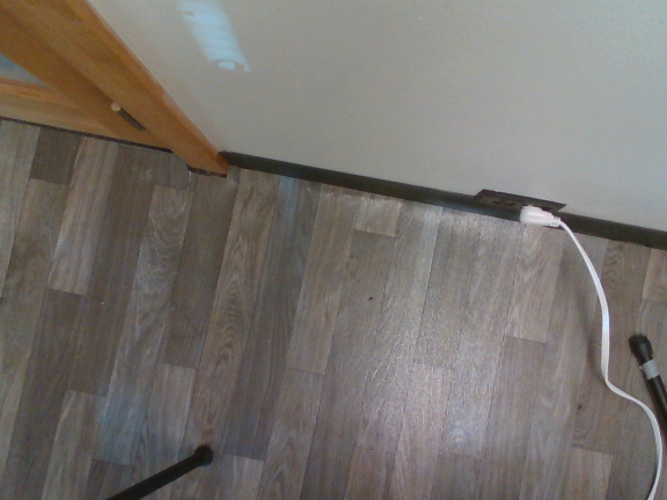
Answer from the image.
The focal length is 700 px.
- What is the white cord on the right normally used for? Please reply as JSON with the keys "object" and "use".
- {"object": "white cord", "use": "carrying electricity from a wall outlet to a device"}
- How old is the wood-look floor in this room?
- I can't tell the floor's age from a photo.
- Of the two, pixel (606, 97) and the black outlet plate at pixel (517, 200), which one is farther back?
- The black outlet plate at pixel (517, 200)
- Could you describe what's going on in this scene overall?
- This is a tilted view down at the corner of a room, with grey-brown wood-look flooring meeting a pale wall and a dark baseboard. An orange-brown wooden door or frame is at the upper left, and a white cord is plugged in low on the wall at the right. Two dark, rod-like pieces poke into view near the lower edge and the right side.
